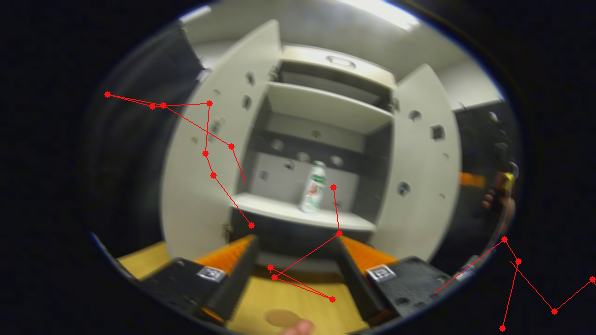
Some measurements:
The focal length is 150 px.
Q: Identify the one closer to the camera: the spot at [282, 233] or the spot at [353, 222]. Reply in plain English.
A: Weighing the spot at [282, 233] against the spot at [353, 222] for camera distance, the nearer is the spot at [353, 222].
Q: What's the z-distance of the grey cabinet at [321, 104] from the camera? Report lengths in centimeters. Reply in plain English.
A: The distance between the lens and the grey cabinet at [321, 104] is 50.3 centimetres.
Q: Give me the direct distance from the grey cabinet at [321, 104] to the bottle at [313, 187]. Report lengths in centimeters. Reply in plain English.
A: The grey cabinet at [321, 104] and the bottle at [313, 187] sit about 34.7 centimetres from each other.
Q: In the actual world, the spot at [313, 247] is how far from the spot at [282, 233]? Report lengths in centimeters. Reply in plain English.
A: The segment joining the spot at [313, 247] and the spot at [282, 233] has a length of 16.0 centimetres.
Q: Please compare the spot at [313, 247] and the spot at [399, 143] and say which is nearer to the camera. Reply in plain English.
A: Between the spot at [313, 247] and the spot at [399, 143], the one closer to the camera is the spot at [399, 143].
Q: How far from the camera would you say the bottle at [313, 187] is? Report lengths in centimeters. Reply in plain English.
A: The depth of the bottle at [313, 187] is 49.2 centimetres.
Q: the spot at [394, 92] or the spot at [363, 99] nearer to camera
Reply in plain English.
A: In the depth comparison of the spot at [394, 92] and the spot at [363, 99], the closer one is the spot at [394, 92].
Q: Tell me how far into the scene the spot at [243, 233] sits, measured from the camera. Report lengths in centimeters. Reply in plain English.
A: Measured from the camera, the spot at [243, 233] is 51.9 centimetres away.
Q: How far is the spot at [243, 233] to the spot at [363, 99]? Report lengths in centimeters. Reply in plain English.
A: A straight line from the spot at [243, 233] to the spot at [363, 99] would be 86.2 centimetres long.
